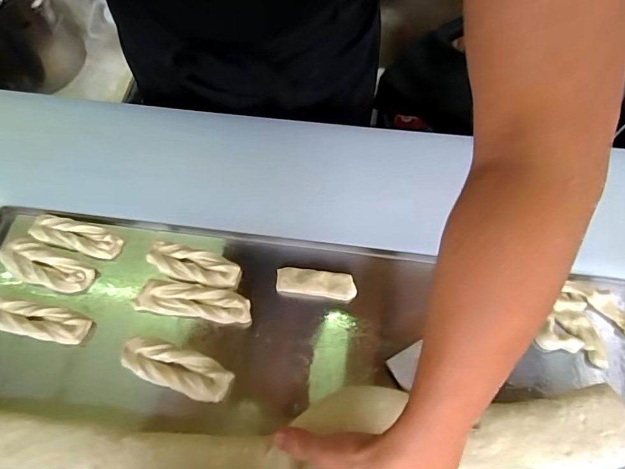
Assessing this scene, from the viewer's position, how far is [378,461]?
12.12 inches

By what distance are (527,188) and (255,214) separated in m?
0.487

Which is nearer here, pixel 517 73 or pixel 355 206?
pixel 517 73

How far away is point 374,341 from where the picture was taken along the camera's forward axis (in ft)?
2.257

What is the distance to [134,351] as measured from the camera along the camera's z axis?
1.539 ft

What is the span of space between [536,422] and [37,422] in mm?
502

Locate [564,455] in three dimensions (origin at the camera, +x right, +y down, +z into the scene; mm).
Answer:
(238, 209, 399)

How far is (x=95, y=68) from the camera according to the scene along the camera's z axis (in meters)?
1.181

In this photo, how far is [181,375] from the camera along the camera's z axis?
1.499ft

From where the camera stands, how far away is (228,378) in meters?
0.447

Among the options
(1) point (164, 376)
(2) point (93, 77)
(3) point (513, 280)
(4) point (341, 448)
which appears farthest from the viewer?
(2) point (93, 77)

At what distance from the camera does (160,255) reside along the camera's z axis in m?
0.532

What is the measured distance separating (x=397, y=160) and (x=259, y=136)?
9.35 inches

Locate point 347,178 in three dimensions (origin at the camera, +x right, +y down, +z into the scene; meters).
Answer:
(0.051, -0.082, 0.614)

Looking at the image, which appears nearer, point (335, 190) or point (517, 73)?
point (517, 73)

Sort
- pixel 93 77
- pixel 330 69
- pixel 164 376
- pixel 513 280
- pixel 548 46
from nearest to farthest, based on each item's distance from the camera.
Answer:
pixel 548 46, pixel 513 280, pixel 164 376, pixel 330 69, pixel 93 77

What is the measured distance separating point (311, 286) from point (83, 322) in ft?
0.877

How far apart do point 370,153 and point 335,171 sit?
61 mm

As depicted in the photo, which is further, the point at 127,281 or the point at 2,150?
the point at 2,150

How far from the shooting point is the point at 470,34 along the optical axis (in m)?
0.239

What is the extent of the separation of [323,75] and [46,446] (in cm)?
52.6

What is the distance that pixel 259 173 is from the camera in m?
0.677

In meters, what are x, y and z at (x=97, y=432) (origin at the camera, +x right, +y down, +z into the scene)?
(-0.225, 0.208, 0.442)
